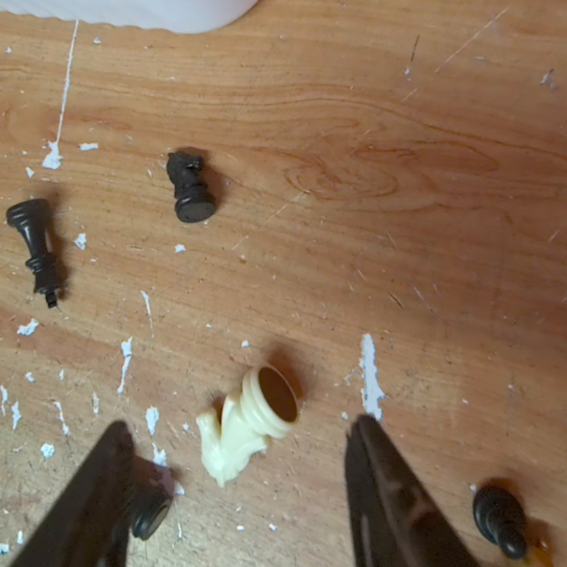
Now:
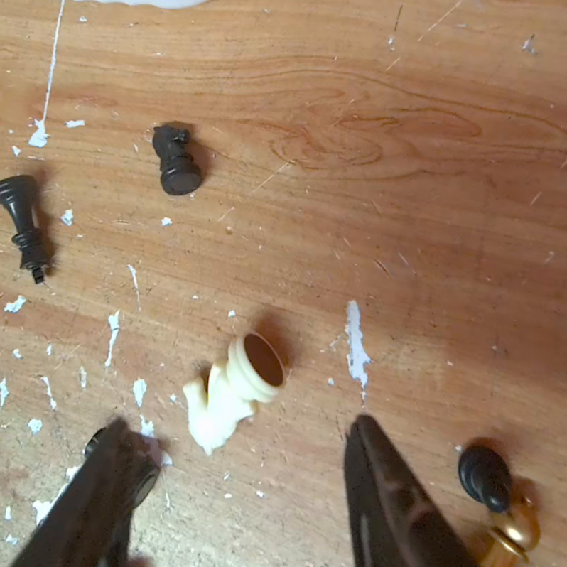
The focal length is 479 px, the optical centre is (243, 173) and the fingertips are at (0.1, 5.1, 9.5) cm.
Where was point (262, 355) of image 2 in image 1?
[274, 385]
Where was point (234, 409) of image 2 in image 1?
[247, 441]
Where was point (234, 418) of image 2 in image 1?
[248, 451]
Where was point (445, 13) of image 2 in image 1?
[462, 44]
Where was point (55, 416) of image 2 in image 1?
[67, 442]
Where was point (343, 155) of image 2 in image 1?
[358, 187]
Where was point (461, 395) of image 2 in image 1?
[476, 434]
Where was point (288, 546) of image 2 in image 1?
out of view
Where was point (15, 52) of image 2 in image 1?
[29, 73]
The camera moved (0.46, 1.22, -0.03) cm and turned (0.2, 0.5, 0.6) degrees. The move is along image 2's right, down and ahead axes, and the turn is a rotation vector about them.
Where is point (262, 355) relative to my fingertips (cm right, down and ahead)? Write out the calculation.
Same point in image 1: (274, 385)
Lens distortion: small
Corrected for the turn = (274, 385) rotated by (-0.2, -0.5, -0.6) degrees = (272, 387)
Shift in y = 387 − 355 = 32 px
Pixels from centre = 387 − 173 = 214 px
Depth = (focal length × move down − pixels from centre × move ahead) / shift = (479 × 1.22 − 214 × (-0.03)) / 32 = (584.38 − (-6.42)) / 32 = 590.8 / 32 = 18.5 cm
Right of the camera ≈ 0.7 cm
Down from the camera ≈ 6.5 cm
Offset = (right, down, depth) − fingertips = (0.7, 6.5, 18.5) − (0.1, 5.1, 9.5) = (0.6, 1.4, 9.0) cm
Would the fingertips close on that exact spot? no
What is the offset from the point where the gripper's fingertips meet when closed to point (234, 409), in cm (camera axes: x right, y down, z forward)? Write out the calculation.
Same point in image 1: (247, 441)
Lens distortion: small
Corrected for the turn = (247, 441) rotated by (-0.2, -0.5, -0.6) degrees = (246, 443)
Shift in y = 443 − 409 = 34 px
Pixels from centre = 443 − 173 = 270 px
Depth = (focal length × move down − pixels from centre × move ahead) / shift = (479 × 1.22 − 270 × (-0.03)) / 34 = (584.38 − (-8.1)) / 34 = 592.48 / 34 = 17.4 cm
Right of the camera ≈ -0.3 cm
Down from the camera ≈ 8.0 cm
Offset = (right, down, depth) − fingertips = (-0.3, 8.0, 17.4) − (0.1, 5.1, 9.5) = (-0.4, 2.9, 7.9) cm
Would the fingertips close on that exact spot? no
